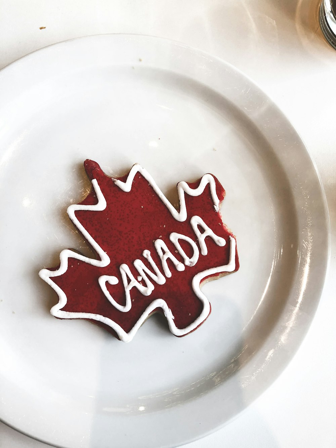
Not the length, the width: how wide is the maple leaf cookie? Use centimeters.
9.9
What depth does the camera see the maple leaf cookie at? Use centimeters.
23.6
